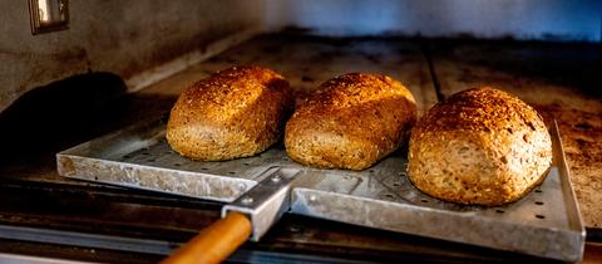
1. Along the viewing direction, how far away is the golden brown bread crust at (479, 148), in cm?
107.0
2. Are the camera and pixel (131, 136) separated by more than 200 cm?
no
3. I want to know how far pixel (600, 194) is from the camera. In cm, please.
118.8
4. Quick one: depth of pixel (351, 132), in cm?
118.1
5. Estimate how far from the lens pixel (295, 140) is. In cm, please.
120.1
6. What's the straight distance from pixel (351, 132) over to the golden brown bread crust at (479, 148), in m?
0.176
